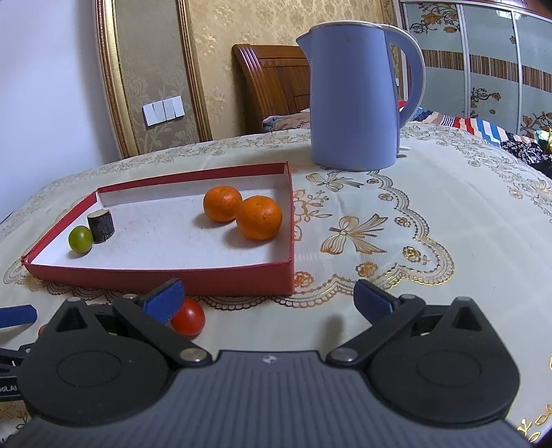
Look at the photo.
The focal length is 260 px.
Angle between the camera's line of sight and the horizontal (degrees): 33
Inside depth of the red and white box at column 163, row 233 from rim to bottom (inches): 1.3
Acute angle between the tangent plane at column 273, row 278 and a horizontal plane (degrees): 87
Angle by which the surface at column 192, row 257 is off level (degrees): 1
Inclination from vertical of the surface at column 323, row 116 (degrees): 7
